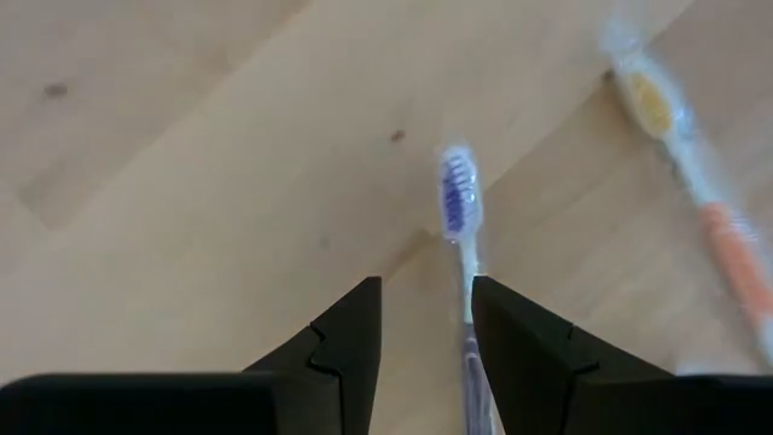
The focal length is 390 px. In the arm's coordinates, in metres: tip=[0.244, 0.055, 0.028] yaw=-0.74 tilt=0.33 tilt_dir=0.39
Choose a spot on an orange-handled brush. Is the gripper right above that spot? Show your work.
Orange-handled brush: at (713, 218)
Where the gripper would land: (404, 269)
Gap right in the image ≈ 0.123 m
Gap up in the image ≈ 0.018 m
Image right, in the arm's axes = (cos(yaw), sin(yaw)) = (cos(-0.74), sin(-0.74)) = (0.738, -0.674)
Image up, in the arm's axes = (-sin(yaw), cos(yaw)) = (0.674, 0.738)
Move = gap right × image right + gap up × image up = 0.123 × (0.738, -0.674) + 0.018 × (0.674, 0.738) = (0.103, -0.070) m
Target = tip + move = (0.244, 0.055) + (0.103, -0.070) = (0.347, -0.015) m
Distance to move = √(0.103² + (-0.070)²) = 0.125 m
Lined up (within 0.02 m)? 0.125 ≥ 0.02, so no
